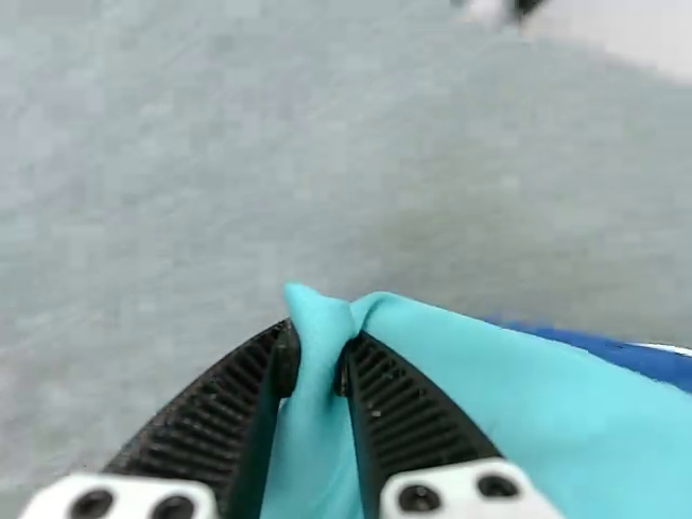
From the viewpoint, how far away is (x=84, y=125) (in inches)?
9.88

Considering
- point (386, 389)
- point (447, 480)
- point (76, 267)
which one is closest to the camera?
point (447, 480)

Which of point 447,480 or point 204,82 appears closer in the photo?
point 447,480

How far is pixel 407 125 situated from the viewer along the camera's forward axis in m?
0.295

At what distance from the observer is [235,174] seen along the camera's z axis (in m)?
0.265

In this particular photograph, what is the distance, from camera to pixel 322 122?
0.283m

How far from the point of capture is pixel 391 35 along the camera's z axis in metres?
0.304

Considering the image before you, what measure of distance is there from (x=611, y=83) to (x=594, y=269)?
13.1 centimetres

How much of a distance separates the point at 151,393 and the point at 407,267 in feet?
0.485

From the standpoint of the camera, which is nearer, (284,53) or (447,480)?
(447,480)

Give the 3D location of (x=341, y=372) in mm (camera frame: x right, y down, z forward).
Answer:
(2, 30, 126)

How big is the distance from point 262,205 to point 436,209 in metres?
0.102

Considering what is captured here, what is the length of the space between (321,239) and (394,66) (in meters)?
0.119

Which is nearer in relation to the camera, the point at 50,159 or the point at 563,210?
the point at 50,159

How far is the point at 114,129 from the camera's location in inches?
10.01

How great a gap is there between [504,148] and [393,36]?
0.098 metres

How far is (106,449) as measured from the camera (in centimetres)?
22.8

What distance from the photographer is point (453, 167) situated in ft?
0.976

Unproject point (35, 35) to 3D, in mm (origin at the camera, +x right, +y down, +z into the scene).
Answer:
(-153, -113, 253)

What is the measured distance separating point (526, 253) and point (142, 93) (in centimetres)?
23.6

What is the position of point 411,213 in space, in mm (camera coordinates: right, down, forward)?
(46, -24, 286)

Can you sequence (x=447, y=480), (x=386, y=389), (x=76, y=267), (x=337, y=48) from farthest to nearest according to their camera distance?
(x=337, y=48), (x=76, y=267), (x=386, y=389), (x=447, y=480)

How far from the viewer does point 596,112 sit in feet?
1.075
